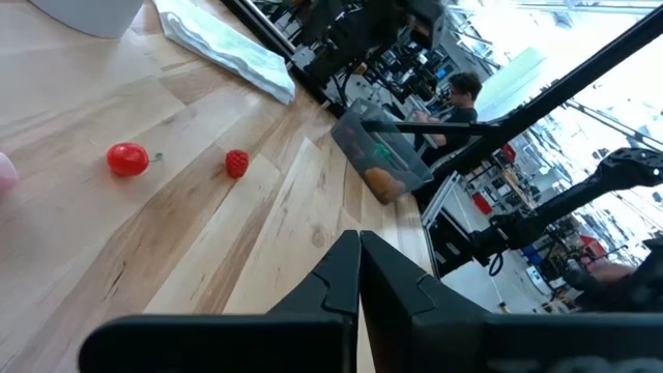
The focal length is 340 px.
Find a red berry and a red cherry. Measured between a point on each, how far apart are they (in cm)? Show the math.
Red berry: pixel (238, 155), depth ≈ 33.3 cm
Red cherry: pixel (127, 159), depth ≈ 23.1 cm
Gap in the image plane ≈ 5.0 cm
Depth gap = 33.3 − 23.1 = 10.2 cm
Distance = √(gap in the image plane² + depth gap²) = √(5.0² + 10.2²) = 11.4 cm
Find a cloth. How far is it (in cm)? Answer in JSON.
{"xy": [192, 27], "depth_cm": 43.6}
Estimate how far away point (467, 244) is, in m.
0.863
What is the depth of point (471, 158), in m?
0.753
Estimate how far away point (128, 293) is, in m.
0.195
